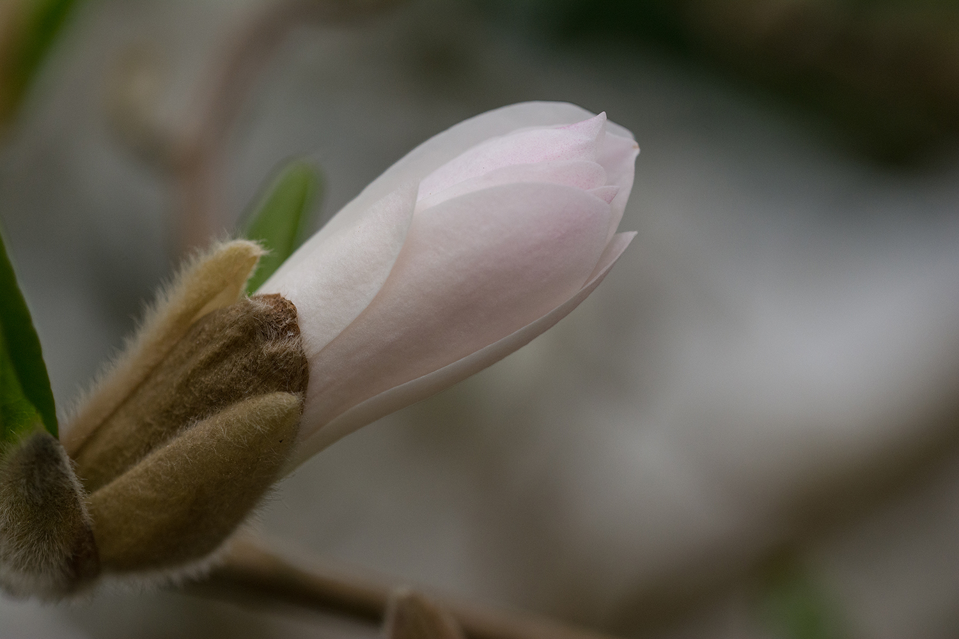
Question: How long is it, the magnolia flower bud at <454, 261> in metres? Tell me briefly.
Answer: Around 0.036 m, longest side.

Question: Guess the length of the hairy brown sheath at <199, 383>. (in metres) Tell me briefly.
Answer: About 0.023 m, I think.

Question: Jaw opening for the magnolia flower bud at <454, 261> in metres? Tell me briefly.
Answer: 0.017 m or so.

Question: Could you tell me how far apart the hairy brown sheath at <199, 383> and the magnolia flower bud at <454, 261> really are in metres? Tell me briefly.
Answer: roughly 0.025 m

Question: From this vantage point, how far off is the magnolia flower bud at <454, 261> in metres? Tell me briefly.
Answer: Estimated at 0.091 m.

Question: So how far away from us is the hairy brown sheath at <199, 383> in this picture in metres? Tell me briefly.
Answer: Approximately 0.099 m.

